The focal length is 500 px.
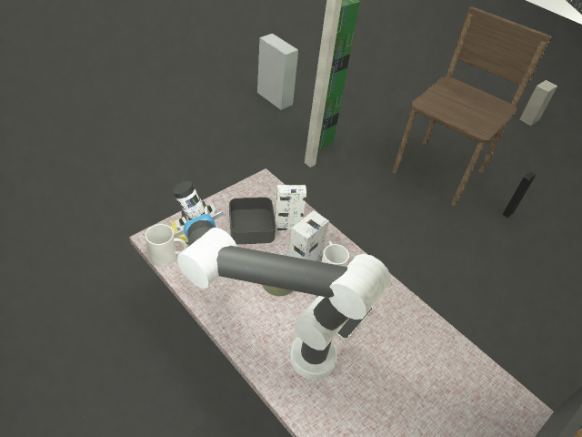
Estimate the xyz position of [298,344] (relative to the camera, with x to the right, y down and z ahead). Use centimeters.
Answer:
(2.0, 32.9, 130.2)

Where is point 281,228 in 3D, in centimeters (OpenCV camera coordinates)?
(-3.1, 3.1, 160.9)

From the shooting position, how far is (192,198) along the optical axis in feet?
3.987

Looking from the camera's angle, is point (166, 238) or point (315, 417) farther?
point (166, 238)

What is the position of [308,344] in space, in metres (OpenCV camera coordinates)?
(0.042, 0.298, 1.182)

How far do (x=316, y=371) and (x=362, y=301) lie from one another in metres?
0.380

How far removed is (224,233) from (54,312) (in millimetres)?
1363

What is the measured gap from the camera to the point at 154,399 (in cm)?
187.0

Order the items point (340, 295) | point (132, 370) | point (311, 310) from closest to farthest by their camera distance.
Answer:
point (340, 295), point (311, 310), point (132, 370)

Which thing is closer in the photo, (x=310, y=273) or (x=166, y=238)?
(x=310, y=273)

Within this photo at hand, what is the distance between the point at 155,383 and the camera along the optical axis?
1.911 meters

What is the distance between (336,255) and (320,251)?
0.053 meters

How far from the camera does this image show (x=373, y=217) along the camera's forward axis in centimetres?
263.1

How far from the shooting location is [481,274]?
2426 millimetres

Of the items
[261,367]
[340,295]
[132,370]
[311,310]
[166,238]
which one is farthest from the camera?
[132,370]

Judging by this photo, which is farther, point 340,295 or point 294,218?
point 294,218

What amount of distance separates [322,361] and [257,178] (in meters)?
0.744

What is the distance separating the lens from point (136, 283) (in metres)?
2.216

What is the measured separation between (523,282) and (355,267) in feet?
5.711

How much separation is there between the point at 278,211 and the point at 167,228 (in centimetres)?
33.9

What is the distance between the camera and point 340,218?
260.5cm

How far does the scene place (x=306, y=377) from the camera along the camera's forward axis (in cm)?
126.9

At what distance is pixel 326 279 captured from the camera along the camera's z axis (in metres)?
0.997
